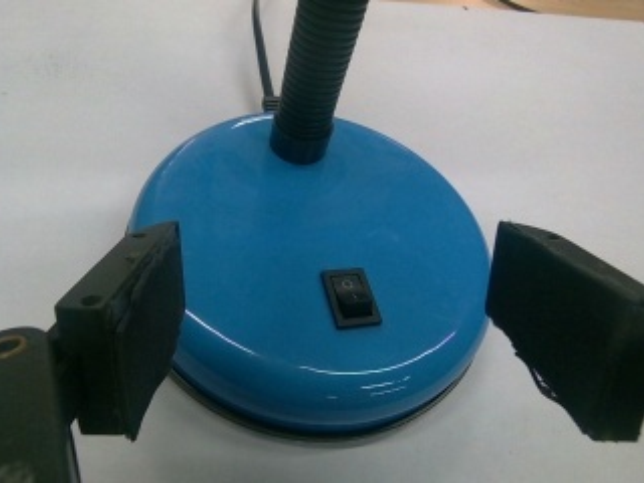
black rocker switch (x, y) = [351, 298]
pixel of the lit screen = Not in this picture
